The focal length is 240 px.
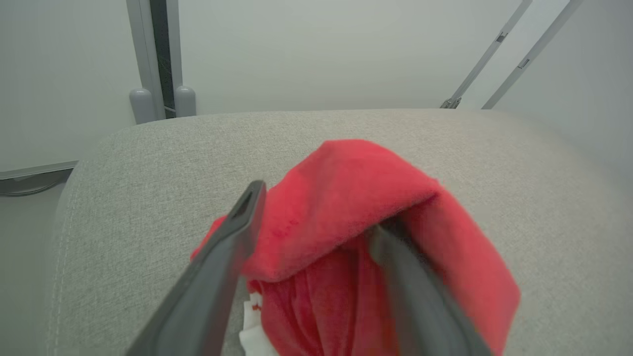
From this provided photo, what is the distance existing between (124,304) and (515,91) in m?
1.181

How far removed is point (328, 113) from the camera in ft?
1.221

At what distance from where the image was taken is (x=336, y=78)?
672mm

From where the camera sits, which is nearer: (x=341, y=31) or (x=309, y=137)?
(x=309, y=137)

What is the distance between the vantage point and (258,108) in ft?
2.059

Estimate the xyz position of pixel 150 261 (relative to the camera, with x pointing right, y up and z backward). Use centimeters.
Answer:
(-11.2, -5.8, -16.1)

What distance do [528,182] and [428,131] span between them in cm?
16.4

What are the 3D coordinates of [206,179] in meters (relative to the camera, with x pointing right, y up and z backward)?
(-0.097, -0.004, -0.215)

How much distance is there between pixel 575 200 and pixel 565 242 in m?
0.141

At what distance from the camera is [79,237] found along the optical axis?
17.1cm

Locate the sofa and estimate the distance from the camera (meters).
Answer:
(148, 198), 0.194 meters

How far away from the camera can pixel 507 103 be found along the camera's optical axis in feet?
2.912

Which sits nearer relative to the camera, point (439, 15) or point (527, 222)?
point (527, 222)

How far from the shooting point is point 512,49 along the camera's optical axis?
83.4 cm

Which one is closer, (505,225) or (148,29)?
(505,225)

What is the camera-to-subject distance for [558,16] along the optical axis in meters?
0.703

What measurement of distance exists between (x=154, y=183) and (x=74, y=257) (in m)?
0.074

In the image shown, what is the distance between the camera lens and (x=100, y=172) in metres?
0.209
